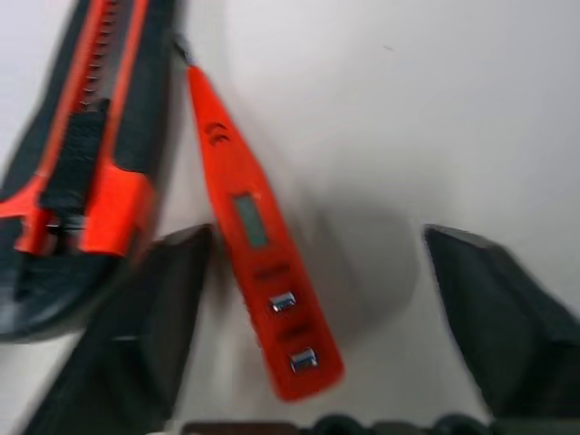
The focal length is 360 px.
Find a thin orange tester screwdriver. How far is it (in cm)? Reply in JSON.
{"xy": [294, 337], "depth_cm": 8.6}
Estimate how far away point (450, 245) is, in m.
0.087
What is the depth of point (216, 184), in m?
0.098
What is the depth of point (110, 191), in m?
0.090
